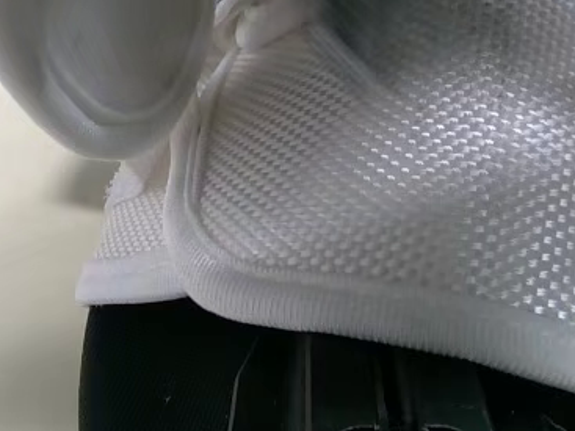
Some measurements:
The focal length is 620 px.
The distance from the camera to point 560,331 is 0.063 meters.
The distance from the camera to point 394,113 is 0.072 meters.
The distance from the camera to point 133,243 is 0.089 meters.
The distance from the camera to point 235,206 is 0.075 meters.
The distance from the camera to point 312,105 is 0.076 meters.
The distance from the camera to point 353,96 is 0.074 meters.
